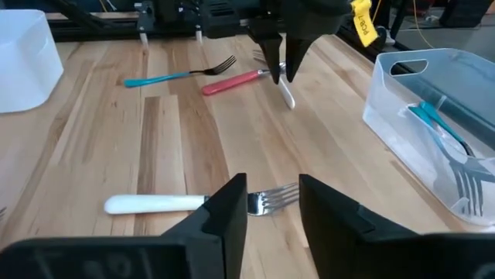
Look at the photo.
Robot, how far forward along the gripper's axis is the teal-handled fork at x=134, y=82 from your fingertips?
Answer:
28.3 cm
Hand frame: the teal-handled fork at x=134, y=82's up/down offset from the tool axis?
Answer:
Up 0.4 cm
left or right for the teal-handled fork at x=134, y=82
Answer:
Left
